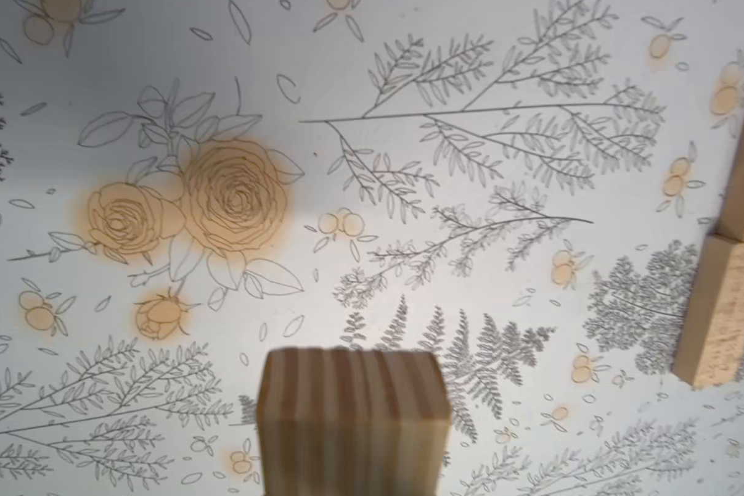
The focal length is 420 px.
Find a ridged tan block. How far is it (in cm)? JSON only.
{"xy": [360, 459], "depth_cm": 6.3}
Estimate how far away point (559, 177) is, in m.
0.180
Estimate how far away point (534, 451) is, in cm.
23.6
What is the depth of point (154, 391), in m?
0.185
